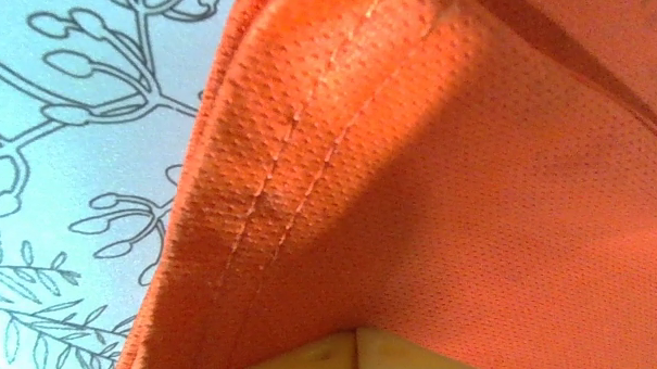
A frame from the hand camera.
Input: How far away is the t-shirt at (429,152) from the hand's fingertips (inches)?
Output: 1.9 in
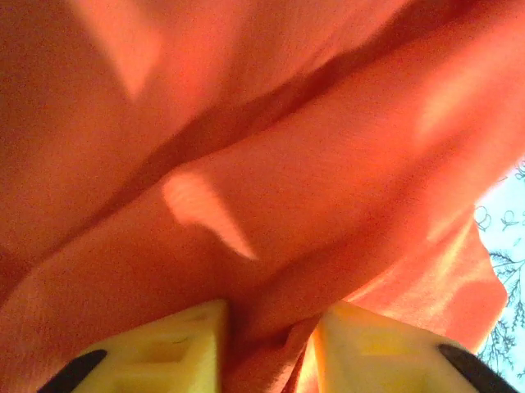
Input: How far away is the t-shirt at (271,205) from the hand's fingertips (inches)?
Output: 1.3 in
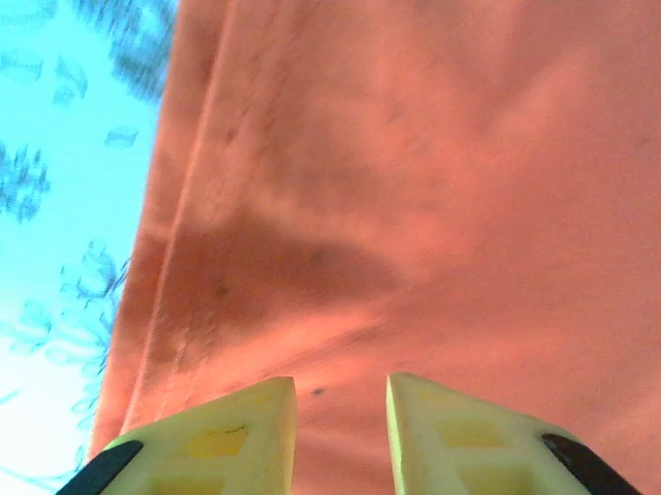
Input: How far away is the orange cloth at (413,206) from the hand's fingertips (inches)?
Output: 2.2 in
